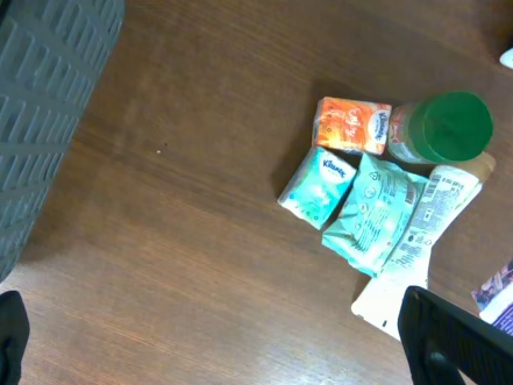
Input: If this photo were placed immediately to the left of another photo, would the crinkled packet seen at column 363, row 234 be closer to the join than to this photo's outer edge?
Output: Yes.
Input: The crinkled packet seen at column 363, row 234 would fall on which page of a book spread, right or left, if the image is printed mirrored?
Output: Left.
